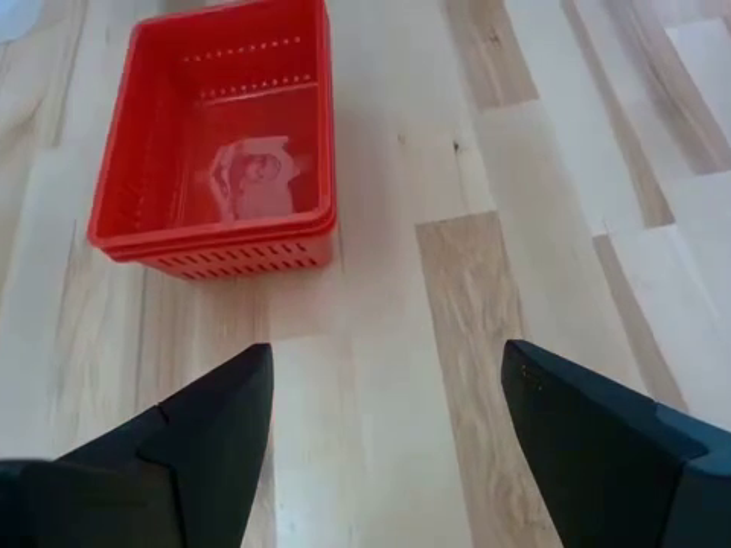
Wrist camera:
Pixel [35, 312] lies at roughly 11.6 inches from the camera.
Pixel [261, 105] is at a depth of 12.7 inches.
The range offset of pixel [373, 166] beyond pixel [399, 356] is 2.1 inches.
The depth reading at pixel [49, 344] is 11.2 inches.
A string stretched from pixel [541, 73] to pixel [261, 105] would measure 7.2 inches.
